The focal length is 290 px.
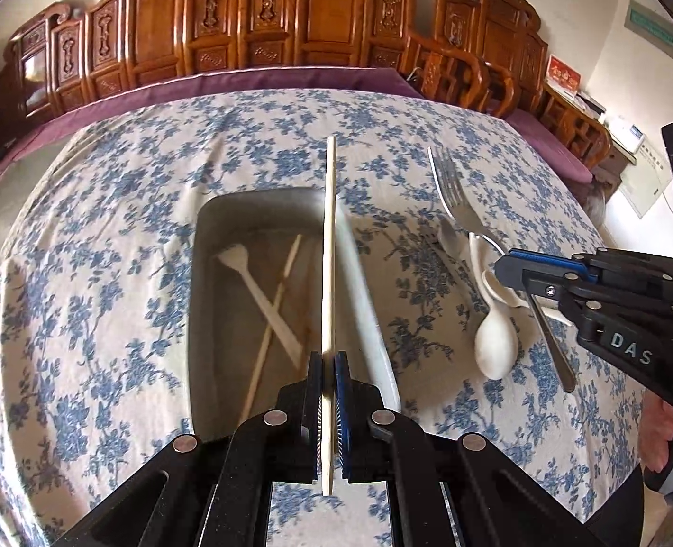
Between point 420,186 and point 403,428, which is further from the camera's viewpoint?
point 420,186

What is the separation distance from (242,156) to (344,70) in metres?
0.839

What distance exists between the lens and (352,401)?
0.284 ft

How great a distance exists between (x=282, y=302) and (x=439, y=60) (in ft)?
3.195

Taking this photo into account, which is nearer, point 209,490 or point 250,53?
point 209,490

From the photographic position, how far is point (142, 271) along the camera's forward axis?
0.239m

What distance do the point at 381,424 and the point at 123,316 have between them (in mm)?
246

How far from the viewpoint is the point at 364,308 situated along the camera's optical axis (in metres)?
0.198

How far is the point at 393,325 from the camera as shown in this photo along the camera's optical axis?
0.799 ft

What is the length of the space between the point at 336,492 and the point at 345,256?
0.182 m

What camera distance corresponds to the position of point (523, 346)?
0.247 metres

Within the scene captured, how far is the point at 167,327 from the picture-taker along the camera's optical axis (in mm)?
213

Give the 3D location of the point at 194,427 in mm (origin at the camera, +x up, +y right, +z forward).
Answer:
(-84, -78, 130)

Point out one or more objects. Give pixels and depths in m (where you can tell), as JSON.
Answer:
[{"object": "metal tray", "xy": [205, 230], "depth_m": 0.224}, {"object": "chopstick", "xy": [329, 268]}]

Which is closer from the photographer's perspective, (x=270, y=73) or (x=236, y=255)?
(x=236, y=255)

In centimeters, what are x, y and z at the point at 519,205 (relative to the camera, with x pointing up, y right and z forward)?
(10.9, 28.5, 38.3)

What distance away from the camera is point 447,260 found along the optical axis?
29.1 centimetres

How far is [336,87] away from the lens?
0.789m
